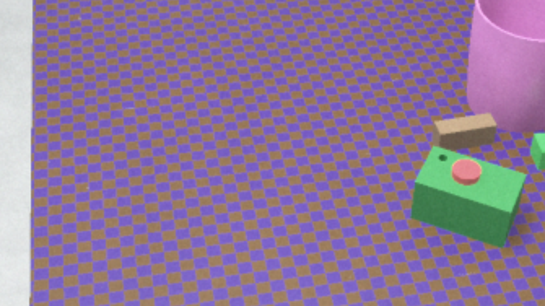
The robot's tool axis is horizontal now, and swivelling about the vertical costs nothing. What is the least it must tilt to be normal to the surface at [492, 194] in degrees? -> 90
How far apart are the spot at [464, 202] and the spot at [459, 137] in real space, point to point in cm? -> 11.7
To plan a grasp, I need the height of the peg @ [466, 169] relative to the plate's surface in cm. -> 0.8
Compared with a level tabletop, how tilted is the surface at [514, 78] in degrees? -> 87
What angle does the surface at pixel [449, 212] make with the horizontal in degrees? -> 90
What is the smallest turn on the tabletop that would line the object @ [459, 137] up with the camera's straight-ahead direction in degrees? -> 78
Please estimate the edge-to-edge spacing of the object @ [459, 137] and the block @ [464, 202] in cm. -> 4.2
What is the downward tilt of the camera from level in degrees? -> 44
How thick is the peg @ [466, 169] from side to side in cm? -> 2.6
